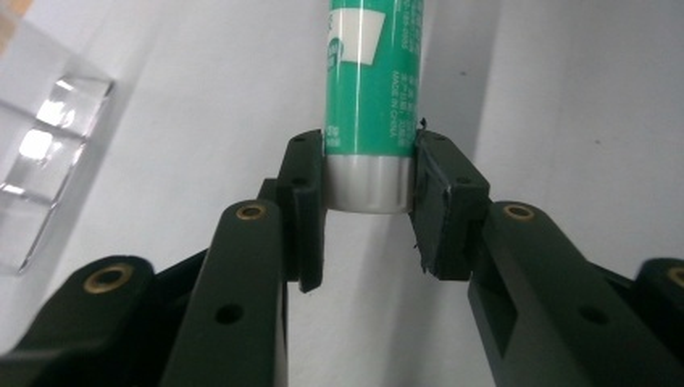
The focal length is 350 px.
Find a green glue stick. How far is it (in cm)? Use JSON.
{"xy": [373, 26], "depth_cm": 7.7}
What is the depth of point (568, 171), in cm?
12.0
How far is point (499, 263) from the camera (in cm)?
6.5
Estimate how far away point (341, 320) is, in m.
0.130
